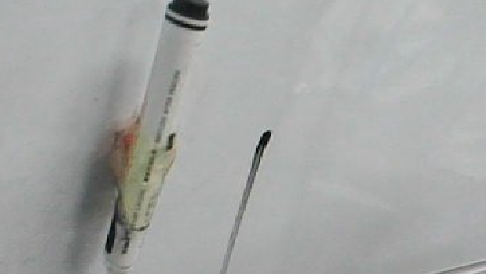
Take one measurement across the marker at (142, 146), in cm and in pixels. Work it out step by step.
True size ≈ 2.3 cm
Edge pixels: (120, 138), (173, 158)
Apparent size = √((173 − 120)² + (158 − 138)²) = 57 px
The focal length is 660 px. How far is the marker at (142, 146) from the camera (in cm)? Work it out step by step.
Distance = focal length × true size / apparent size = 660 × 2.3 / 57 = 26.6 cm
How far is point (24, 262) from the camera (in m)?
0.271
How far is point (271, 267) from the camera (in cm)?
39.3
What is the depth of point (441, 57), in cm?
38.2
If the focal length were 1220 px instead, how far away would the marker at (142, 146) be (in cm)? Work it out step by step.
Distance = focal length × true size / apparent size = 1220 × 2.3 / 57 = 49.2 cm
